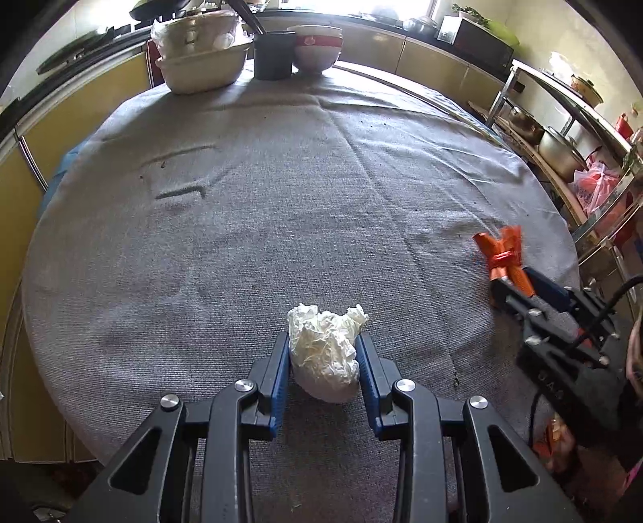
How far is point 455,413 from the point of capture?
65 millimetres

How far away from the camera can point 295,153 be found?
0.734ft

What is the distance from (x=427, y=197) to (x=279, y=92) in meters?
0.289

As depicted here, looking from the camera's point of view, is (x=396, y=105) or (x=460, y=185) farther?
(x=396, y=105)

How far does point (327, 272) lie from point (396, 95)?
1.437 ft

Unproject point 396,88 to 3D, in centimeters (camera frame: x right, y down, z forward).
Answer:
(16.9, -41.7, 41.4)

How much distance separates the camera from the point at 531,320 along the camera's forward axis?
11.0 centimetres

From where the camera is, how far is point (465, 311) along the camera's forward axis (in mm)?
163

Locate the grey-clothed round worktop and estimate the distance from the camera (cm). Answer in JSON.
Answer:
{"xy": [241, 241], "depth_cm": 16.6}

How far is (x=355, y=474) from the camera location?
0.104 metres

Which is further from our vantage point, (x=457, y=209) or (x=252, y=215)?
(x=457, y=209)

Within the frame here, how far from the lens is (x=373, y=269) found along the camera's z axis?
0.169 m

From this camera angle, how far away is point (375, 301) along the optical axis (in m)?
0.158

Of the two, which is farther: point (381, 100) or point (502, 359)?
point (381, 100)

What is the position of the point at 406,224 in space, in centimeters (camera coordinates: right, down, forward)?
(7.2, -4.3, 19.5)

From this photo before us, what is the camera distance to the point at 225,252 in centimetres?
16.0

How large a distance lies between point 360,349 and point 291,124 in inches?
10.50
